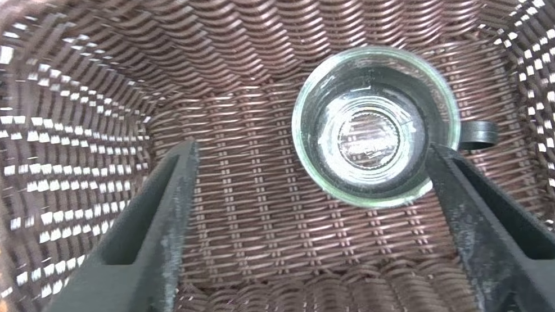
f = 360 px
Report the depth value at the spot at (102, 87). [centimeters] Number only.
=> 20.5
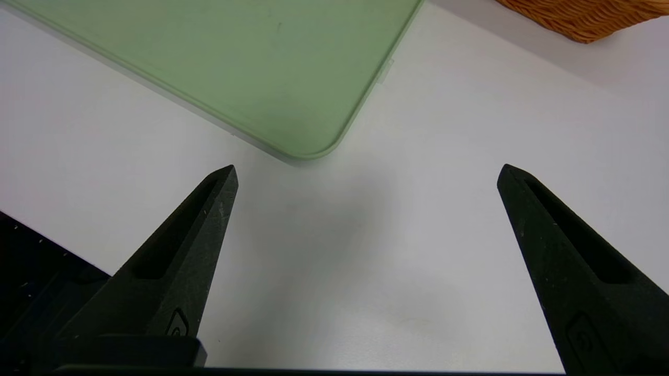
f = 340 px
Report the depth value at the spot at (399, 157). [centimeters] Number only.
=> 29.6
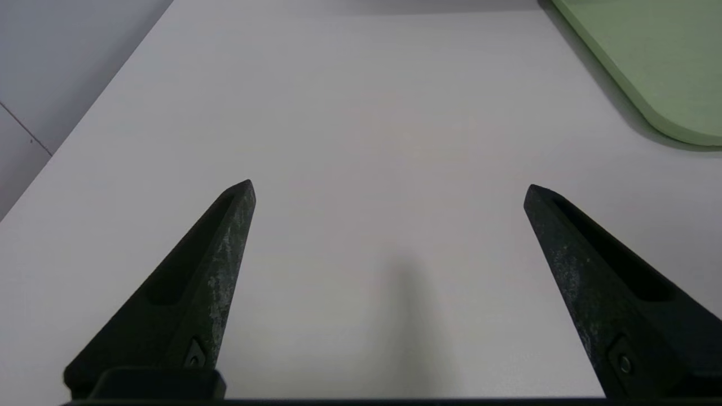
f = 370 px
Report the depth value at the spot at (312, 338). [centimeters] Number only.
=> 17.1
